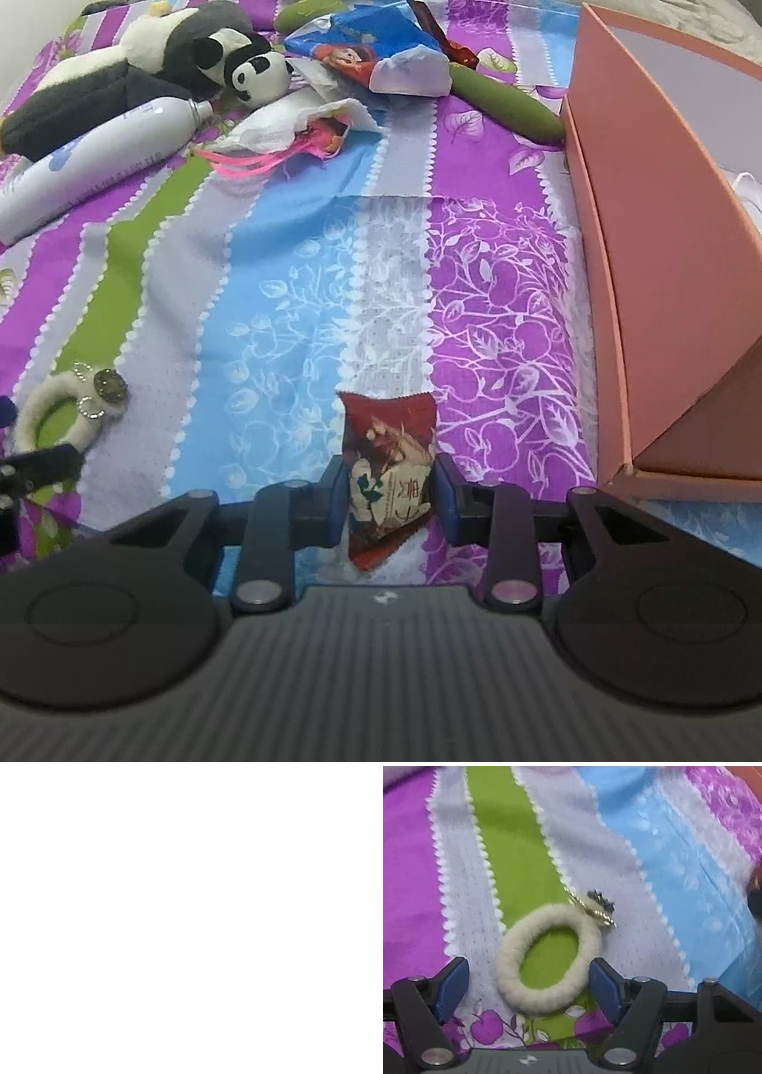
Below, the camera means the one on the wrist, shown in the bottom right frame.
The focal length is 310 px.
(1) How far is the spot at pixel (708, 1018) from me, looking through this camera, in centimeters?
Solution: Close to 7.8 cm.
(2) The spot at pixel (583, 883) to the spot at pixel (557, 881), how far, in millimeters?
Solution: roughly 17 mm
